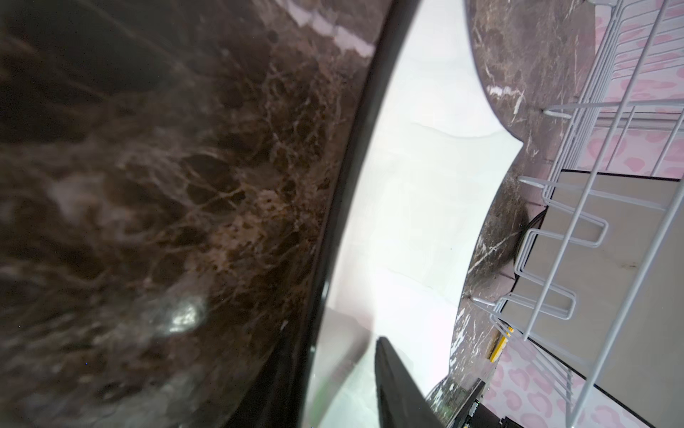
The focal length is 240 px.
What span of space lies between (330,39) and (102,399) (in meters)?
0.125

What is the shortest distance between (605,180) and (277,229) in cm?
39.6

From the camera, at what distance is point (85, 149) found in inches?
2.06

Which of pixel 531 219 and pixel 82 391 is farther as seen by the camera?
pixel 531 219

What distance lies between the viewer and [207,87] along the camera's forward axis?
6.3 cm

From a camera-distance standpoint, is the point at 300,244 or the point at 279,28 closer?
the point at 279,28

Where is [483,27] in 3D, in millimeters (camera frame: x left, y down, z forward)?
(-90, -103, 143)

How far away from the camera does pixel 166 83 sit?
0.058m

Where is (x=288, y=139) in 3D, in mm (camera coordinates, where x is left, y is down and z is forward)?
(15, -24, 82)

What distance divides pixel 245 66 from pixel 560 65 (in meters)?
0.367

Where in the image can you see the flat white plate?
[407, 186]

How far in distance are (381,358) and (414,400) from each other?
24 mm

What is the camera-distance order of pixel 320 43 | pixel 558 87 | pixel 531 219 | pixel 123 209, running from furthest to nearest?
1. pixel 531 219
2. pixel 558 87
3. pixel 320 43
4. pixel 123 209

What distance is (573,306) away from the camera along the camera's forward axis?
0.892 feet

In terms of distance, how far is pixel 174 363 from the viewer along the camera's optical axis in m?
0.079

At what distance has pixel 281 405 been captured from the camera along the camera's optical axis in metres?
0.073

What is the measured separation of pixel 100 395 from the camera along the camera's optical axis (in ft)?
0.223

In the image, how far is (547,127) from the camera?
31.3 centimetres
